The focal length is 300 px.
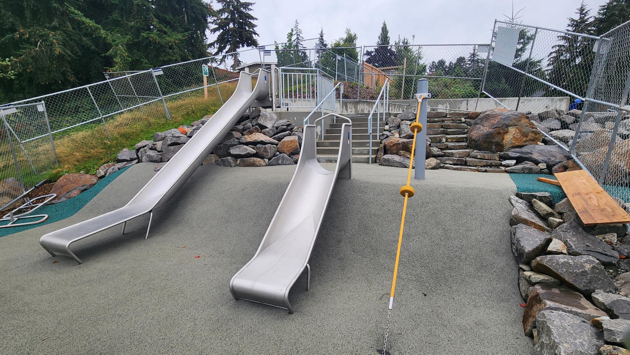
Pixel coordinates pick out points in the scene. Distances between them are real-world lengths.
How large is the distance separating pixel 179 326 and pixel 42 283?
185 cm

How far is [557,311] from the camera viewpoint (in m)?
2.12

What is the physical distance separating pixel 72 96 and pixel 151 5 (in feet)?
39.3

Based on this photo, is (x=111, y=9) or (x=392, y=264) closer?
(x=392, y=264)

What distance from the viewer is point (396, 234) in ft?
11.7

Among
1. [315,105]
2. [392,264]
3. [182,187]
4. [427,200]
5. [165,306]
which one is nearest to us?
[165,306]

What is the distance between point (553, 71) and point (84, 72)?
2140cm

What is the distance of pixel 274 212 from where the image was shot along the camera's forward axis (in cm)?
443

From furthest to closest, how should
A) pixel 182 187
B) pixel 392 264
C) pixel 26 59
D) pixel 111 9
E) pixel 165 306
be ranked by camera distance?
pixel 111 9 > pixel 26 59 > pixel 182 187 > pixel 392 264 > pixel 165 306

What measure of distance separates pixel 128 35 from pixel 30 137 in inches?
448

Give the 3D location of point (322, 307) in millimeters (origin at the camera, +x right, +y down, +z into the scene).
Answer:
(69, 1154, 2688)

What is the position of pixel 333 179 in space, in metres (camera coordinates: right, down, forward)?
(0.23, 0.03, 3.73)

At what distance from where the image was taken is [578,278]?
244 cm

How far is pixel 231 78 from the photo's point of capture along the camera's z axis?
11539 millimetres

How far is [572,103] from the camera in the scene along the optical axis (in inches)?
340

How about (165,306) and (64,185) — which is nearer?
(165,306)

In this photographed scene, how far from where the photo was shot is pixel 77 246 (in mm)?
4039

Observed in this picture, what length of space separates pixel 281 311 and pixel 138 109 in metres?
8.90

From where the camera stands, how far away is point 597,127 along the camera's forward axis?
4836 mm

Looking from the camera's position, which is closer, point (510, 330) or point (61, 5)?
point (510, 330)

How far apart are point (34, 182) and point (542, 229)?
9146 mm

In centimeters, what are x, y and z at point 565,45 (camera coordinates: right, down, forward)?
(507, -267, 611)

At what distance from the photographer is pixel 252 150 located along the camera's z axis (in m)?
6.66
